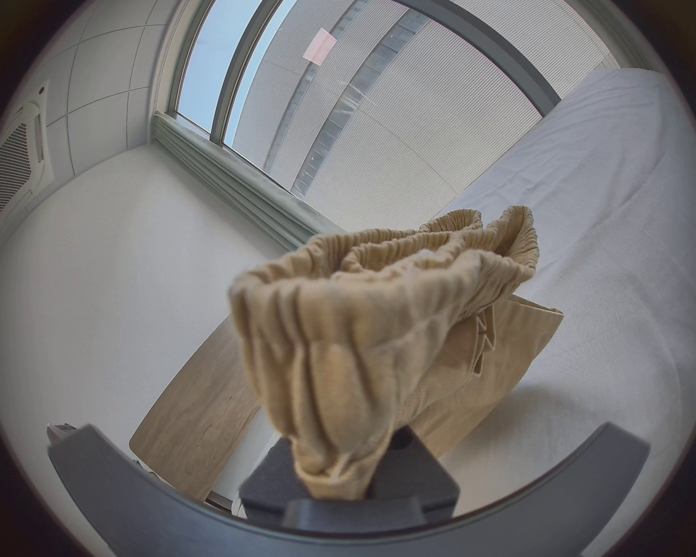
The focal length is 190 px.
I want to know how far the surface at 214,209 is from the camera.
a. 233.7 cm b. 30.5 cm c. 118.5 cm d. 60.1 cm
c
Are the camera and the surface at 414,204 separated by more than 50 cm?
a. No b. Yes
b
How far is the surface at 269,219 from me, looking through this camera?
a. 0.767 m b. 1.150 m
b
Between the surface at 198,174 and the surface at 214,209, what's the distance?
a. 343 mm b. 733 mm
a
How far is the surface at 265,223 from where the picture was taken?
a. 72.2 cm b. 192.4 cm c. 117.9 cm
c
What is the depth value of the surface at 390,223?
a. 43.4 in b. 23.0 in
a
